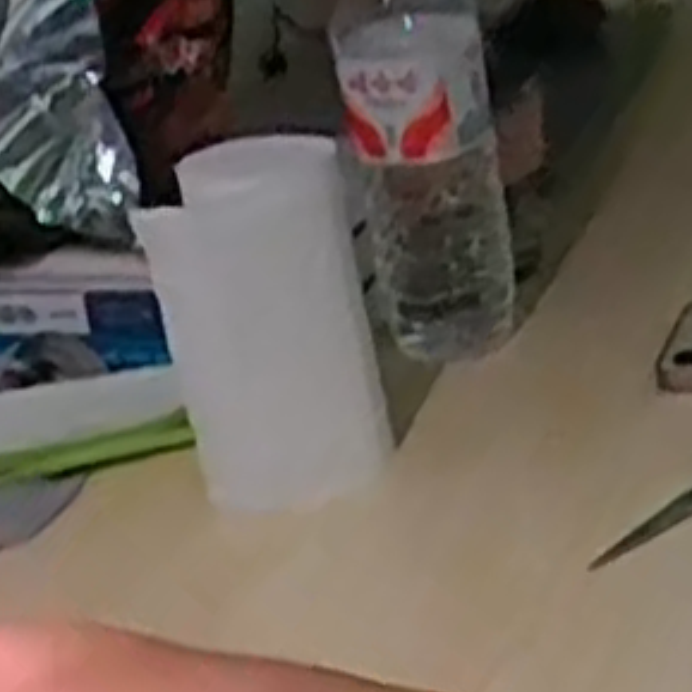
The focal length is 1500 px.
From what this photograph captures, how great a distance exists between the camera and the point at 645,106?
1.23 m

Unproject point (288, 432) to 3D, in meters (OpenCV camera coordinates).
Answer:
(-0.024, 0.036, 0.635)

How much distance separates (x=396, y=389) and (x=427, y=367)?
2.5cm

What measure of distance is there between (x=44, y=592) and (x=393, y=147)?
25.4 centimetres

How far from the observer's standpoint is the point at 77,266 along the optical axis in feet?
2.60

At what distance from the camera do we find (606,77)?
4.323 feet

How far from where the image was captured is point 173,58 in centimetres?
83.7

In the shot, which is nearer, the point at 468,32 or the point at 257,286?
the point at 257,286

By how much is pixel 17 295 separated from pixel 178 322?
0.22 meters

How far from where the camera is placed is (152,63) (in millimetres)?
829

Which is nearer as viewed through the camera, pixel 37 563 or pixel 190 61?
pixel 37 563

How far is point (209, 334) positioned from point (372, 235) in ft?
0.46

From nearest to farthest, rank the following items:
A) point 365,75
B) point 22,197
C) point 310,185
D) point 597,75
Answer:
point 310,185
point 365,75
point 22,197
point 597,75

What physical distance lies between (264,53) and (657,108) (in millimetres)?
350

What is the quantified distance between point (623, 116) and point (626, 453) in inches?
26.03

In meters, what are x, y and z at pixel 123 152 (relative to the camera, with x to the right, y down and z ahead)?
(-0.111, -0.097, 0.776)

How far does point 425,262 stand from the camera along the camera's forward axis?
732mm

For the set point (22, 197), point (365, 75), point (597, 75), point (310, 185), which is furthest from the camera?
point (597, 75)

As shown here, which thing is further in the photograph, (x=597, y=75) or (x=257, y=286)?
(x=597, y=75)

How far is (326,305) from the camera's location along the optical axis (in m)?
0.63

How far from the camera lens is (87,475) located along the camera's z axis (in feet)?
2.16

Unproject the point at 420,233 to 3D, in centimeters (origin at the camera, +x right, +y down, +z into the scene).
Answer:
(3.6, -5.4, 72.3)

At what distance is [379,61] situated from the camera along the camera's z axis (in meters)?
0.68
